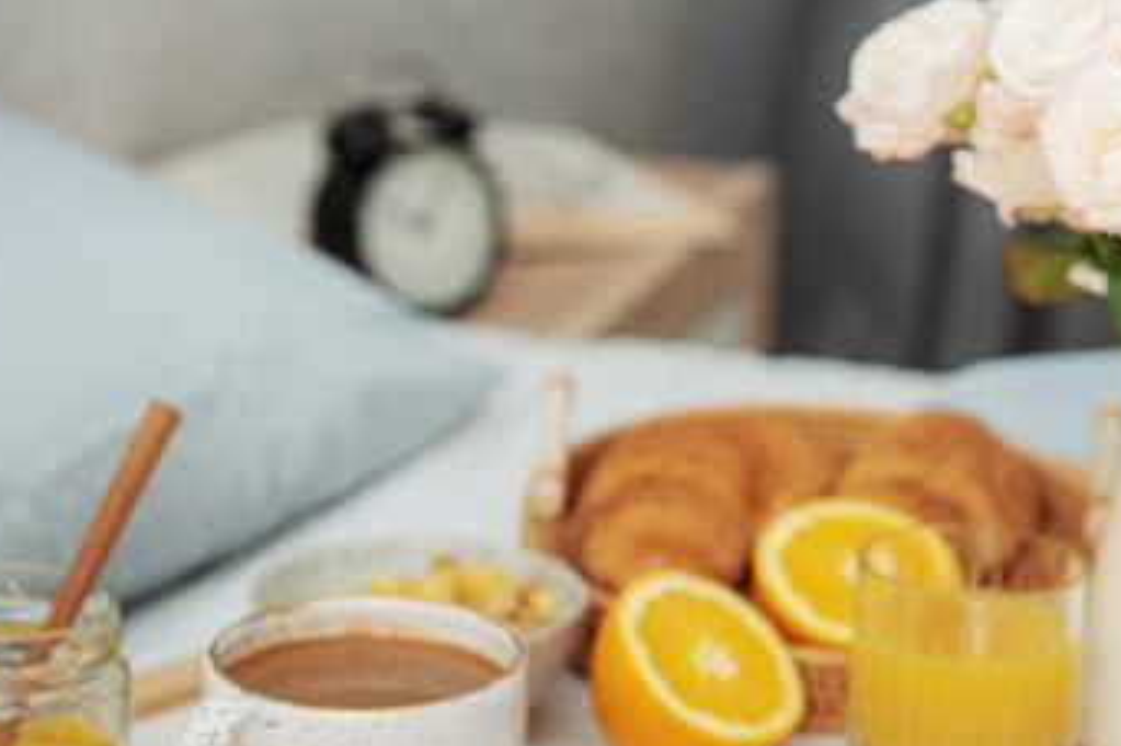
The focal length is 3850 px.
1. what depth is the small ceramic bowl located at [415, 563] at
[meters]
1.501 m.
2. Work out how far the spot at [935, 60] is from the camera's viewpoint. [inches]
53.9 in.
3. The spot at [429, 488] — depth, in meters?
1.777 m.
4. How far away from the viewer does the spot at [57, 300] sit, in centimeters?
162.6 cm.
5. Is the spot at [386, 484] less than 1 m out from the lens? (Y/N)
N.
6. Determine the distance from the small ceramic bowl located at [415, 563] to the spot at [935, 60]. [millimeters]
297 mm.
